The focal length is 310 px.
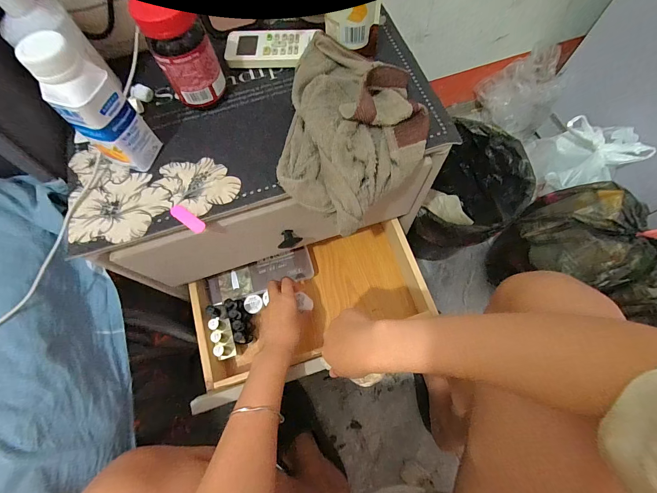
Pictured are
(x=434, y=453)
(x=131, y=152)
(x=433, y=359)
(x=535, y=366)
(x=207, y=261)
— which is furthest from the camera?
(x=434, y=453)

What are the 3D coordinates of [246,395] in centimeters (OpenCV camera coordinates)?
(-9.3, 16.9, 34.7)

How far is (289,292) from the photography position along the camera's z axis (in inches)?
18.42

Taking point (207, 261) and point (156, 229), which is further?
point (207, 261)

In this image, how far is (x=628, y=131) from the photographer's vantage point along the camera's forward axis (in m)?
0.615

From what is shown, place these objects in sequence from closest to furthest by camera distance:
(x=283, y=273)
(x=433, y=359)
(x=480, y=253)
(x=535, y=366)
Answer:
(x=535, y=366) → (x=433, y=359) → (x=283, y=273) → (x=480, y=253)

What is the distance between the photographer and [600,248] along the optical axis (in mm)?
523

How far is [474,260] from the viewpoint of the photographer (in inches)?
30.33

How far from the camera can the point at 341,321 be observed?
0.364 metres

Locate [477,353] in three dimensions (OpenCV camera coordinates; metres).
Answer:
(0.123, 0.089, 0.255)

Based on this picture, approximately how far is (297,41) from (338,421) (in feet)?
2.287

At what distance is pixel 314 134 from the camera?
1.099 ft

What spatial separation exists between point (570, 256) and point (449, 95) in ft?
1.719

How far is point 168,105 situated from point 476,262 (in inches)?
28.36

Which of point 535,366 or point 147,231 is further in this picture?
point 147,231

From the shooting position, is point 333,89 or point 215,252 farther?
point 215,252

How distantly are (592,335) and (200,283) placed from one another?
1.698 feet

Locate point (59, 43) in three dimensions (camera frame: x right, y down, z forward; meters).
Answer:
(-0.224, -0.169, 0.256)

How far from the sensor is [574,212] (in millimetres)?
566

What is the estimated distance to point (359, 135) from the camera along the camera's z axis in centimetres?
33.0

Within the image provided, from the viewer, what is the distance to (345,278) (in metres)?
0.596

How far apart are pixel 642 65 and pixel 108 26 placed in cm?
109.1

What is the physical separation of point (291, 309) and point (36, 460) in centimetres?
29.9
